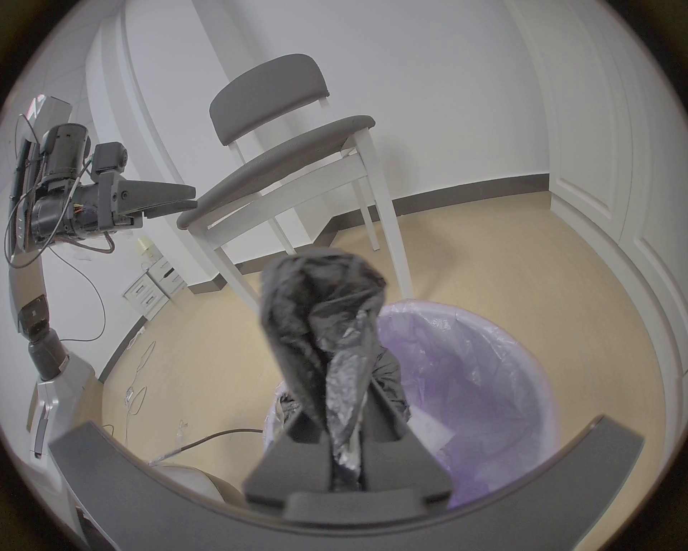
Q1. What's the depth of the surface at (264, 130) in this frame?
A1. 60.8 cm.

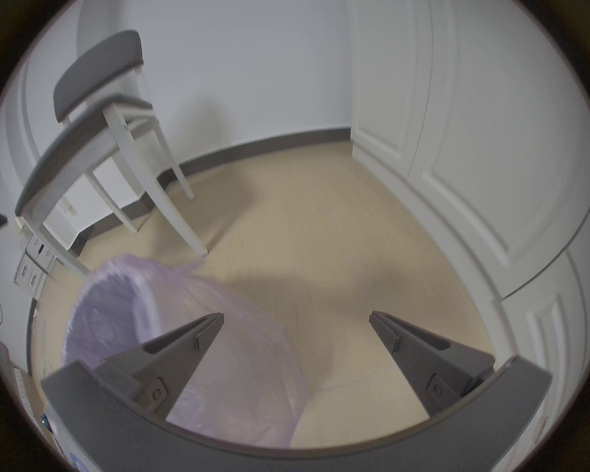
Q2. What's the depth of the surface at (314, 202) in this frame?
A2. 51.2 cm.

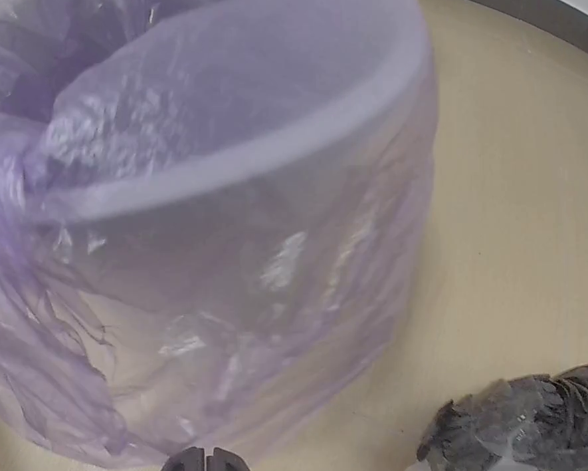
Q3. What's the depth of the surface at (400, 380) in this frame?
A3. 28.4 cm.

